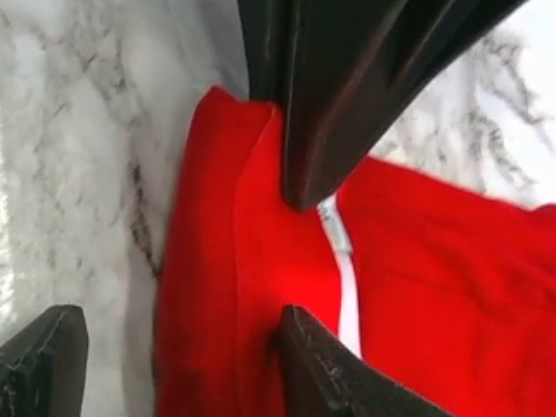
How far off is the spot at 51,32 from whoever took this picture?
Its depth is about 16.4 cm.
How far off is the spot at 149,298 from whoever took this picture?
Its depth is about 16.3 cm.
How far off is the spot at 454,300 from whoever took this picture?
Its depth is about 19.4 cm.
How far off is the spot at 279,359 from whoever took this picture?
Its depth is about 14.8 cm.
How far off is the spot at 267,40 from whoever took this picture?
Its depth is about 15.1 cm.
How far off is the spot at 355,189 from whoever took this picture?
Its depth is about 19.5 cm.
